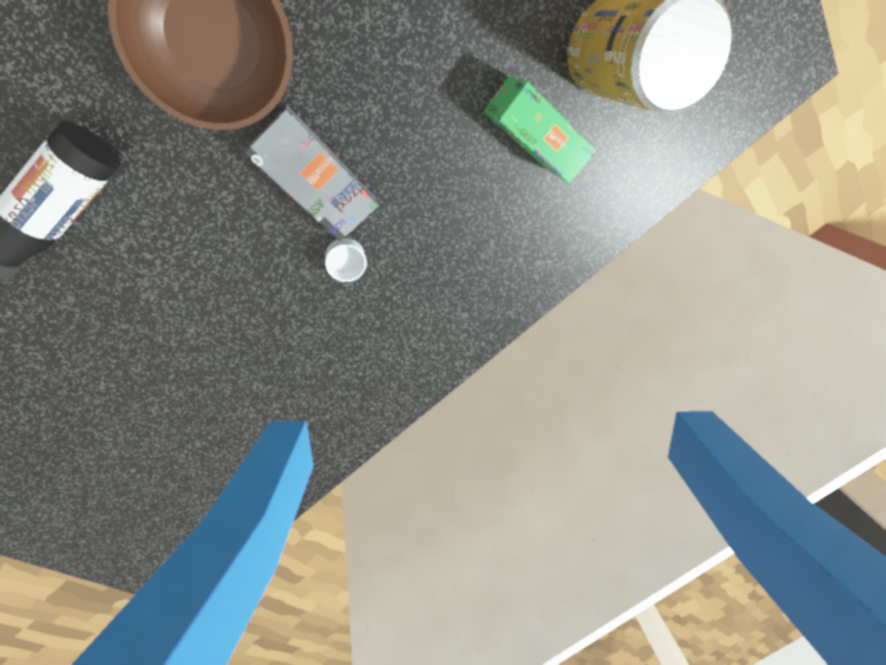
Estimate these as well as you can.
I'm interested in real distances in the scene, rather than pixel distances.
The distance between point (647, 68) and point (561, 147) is 9.4 cm.
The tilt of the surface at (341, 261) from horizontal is 0°.
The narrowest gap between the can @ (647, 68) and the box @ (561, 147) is 3.2 cm.
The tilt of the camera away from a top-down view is 35°.
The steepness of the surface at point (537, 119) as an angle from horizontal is 0°.
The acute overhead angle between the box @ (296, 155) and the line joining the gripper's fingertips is 52°.
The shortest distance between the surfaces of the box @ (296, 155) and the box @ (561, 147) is 12.0 cm.
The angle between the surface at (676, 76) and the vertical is 90°.
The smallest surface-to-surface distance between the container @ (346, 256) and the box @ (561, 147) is 16.1 cm.
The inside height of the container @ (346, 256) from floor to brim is 1.5 cm.
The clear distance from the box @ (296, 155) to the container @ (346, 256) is 0.6 cm.
